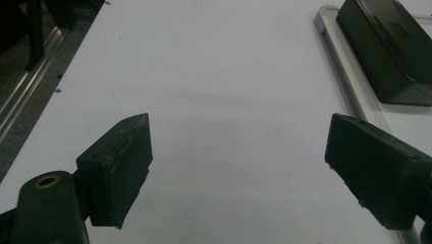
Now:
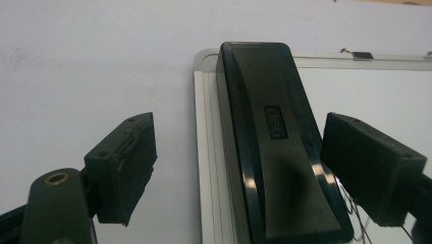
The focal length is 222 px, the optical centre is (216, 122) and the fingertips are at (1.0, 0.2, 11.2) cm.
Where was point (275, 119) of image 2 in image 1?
[398, 29]
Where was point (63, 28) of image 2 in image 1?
out of view
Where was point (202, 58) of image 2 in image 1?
[324, 9]
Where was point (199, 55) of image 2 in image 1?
[321, 7]
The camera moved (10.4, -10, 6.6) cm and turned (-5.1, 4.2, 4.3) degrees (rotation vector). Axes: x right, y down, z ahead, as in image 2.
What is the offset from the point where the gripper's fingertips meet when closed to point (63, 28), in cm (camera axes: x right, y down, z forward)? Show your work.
Same point in image 1: out of view, so can't triangulate
Estimated depth: about 18.8 cm
Right of the camera = (x - centre x) * depth / focal length = (63 - 216) * 18.8 / 222 = -13.0 cm
Down from the camera = (y - centre y) * depth / focal length = (28 - 122) * 18.8 / 222 = -8.0 cm
From the fingertips = (right, down, depth) - fingertips = (-13.0, -8.0, 18.8) - (1.0, 0.2, 11.2) = (-14.0, -8.2, 7.6) cm
Between the fingers? no
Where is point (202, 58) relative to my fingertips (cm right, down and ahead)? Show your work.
Same point in image 1: (324, 9)
Lens distortion: small
With the camera's turn undone = (324, 9) rotated by (5.1, -4.2, -4.3) degrees = (300, -21)
Shift in x = 300 - 202 = 98 px
Pixels from centre = 300 - 216 = 84 px
Depth = (focal length * move right - pixels from centre * move ahead) / shift = (222 * 10.4 - 84 * 6.6) / 98 = (2308.8 - 554.4) / 98 = 1754.4 / 98 = 17.9 cm
Right of the camera = (x - centre x) * depth / focal length = (202 - 216) * 17.9 / 222 = -1.1 cm
Down from the camera = (y - centre y) * depth / focal length = (58 - 122) * 17.9 / 222 = -5.2 cm
From the fingertips = (right, down, depth) - fingertips = (-1.1, -5.2, 17.9) - (1.0, 0.2, 11.2) = (-2.1, -5.4, 6.7) cm
Between the fingers? no
